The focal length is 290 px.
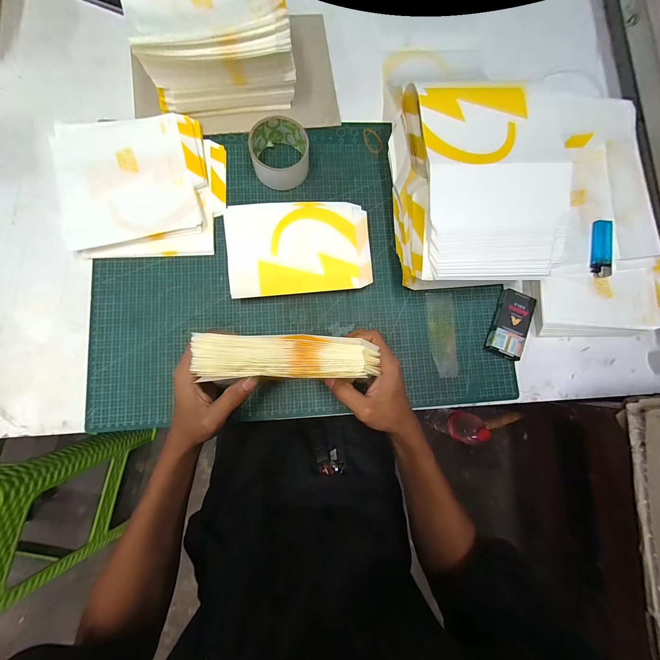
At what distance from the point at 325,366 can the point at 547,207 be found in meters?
0.333

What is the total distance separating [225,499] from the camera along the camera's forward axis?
0.457 metres

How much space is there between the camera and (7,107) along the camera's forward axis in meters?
0.421

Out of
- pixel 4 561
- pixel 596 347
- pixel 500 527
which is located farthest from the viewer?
pixel 500 527

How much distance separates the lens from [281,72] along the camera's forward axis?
0.412 m

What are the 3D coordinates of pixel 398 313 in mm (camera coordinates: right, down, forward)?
(101, -24, 429)

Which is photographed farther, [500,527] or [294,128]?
[500,527]

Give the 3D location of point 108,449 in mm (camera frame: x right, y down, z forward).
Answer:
(-620, 335, 810)

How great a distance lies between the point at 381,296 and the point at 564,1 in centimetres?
69.6

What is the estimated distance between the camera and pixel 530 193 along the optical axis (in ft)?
1.153

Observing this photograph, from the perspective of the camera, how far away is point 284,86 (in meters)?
0.432

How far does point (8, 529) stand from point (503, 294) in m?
1.006

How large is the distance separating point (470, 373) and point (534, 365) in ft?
0.328

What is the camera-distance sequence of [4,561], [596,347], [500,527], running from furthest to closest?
[500,527]
[4,561]
[596,347]

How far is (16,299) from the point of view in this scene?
39.0 centimetres

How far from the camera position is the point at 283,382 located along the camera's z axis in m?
0.402

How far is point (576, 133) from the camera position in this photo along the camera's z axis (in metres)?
0.447

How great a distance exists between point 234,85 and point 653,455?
715 millimetres

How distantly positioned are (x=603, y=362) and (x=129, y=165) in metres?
0.757

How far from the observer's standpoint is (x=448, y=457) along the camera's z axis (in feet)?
3.803

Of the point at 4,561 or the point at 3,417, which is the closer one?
the point at 3,417

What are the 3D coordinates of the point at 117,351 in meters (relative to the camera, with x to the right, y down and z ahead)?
(-0.285, 0.029, 0.389)
